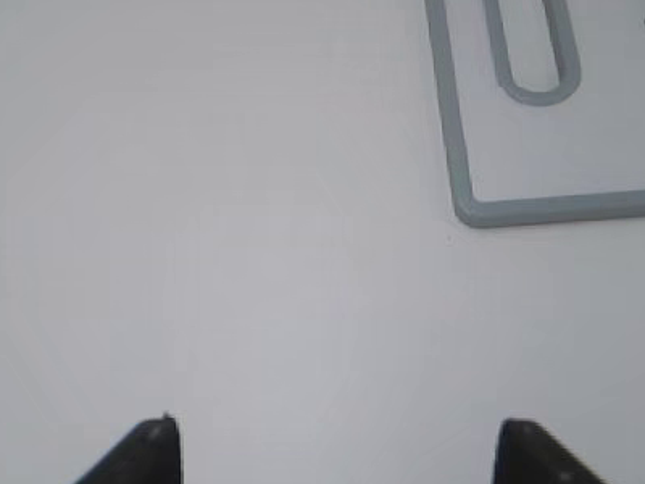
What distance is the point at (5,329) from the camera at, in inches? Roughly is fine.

Close to 14in.

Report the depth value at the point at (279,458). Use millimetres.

315mm.

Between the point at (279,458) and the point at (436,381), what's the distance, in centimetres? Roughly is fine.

Somewhere around 7cm.

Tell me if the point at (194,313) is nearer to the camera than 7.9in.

No

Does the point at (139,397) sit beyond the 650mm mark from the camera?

No

